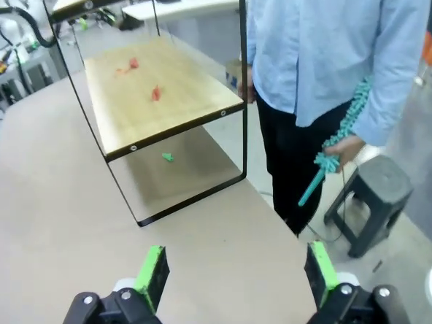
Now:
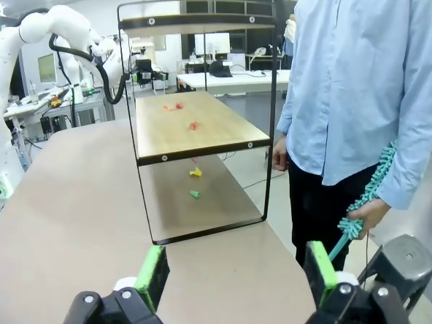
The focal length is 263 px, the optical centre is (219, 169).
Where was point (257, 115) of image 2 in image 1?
[212, 35]
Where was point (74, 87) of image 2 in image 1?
[17, 47]
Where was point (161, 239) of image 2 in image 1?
[145, 218]
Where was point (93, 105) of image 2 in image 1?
[39, 60]
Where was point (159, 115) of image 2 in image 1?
[114, 82]
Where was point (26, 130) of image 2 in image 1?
out of view
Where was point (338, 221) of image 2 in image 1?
[314, 156]
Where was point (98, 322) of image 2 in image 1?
on the gripper
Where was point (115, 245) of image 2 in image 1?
[102, 235]
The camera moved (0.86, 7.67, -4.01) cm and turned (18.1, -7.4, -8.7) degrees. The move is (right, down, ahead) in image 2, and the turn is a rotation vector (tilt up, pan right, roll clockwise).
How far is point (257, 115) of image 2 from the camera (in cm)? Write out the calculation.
Same point in image 1: (212, 35)
Lens distortion: too large to triangulate
Estimated depth ≈ 329.9 cm
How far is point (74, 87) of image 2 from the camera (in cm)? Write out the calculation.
Same point in image 1: (17, 47)
Lens distortion: too large to triangulate
Estimated depth ≈ 214.8 cm
